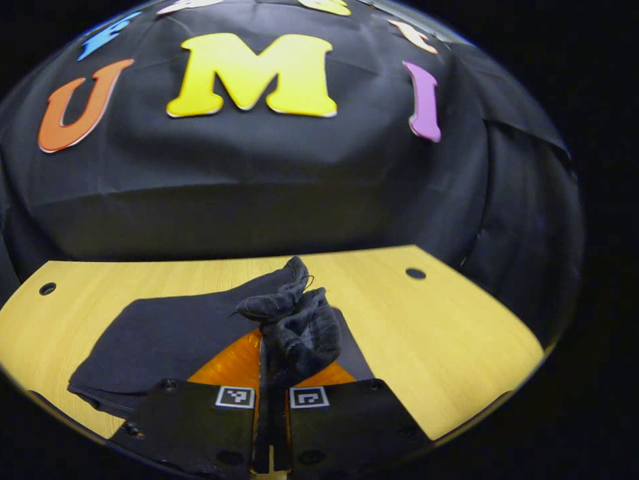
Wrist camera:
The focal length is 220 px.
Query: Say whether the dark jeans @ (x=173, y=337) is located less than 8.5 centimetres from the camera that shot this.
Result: No
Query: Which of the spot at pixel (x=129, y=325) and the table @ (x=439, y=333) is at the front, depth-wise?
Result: The spot at pixel (x=129, y=325)
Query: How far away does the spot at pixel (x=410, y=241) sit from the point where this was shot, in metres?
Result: 0.598 metres
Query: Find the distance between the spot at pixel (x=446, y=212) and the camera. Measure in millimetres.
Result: 607 millimetres
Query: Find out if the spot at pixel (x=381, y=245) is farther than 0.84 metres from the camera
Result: No
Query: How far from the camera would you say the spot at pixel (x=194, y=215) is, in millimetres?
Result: 354 millimetres
